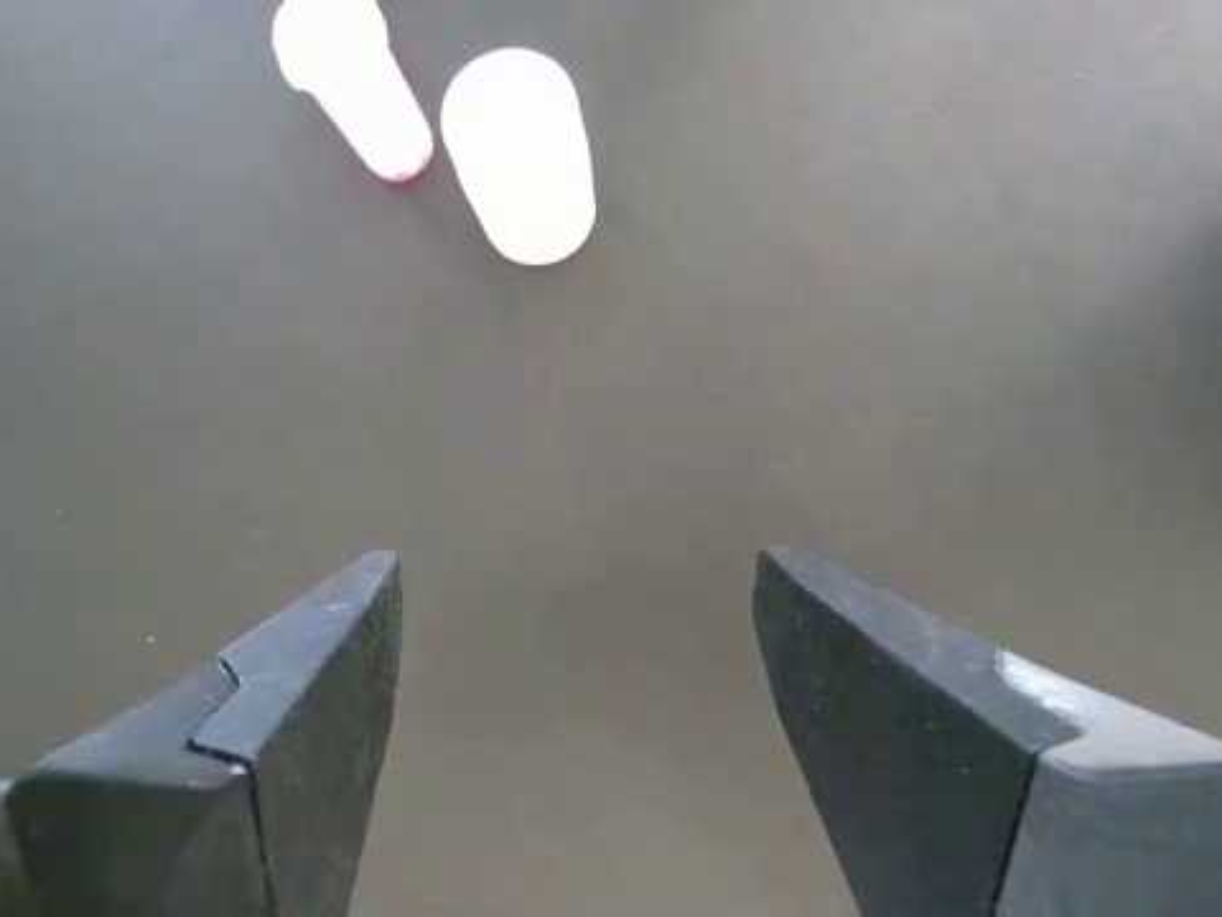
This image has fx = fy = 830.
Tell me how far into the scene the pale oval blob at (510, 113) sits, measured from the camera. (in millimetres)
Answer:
186 millimetres.
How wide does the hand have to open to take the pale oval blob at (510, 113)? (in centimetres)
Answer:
3.2 centimetres.
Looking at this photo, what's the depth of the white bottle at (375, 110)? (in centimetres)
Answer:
21.8 centimetres.
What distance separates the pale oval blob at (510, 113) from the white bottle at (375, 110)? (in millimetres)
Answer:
50 millimetres.
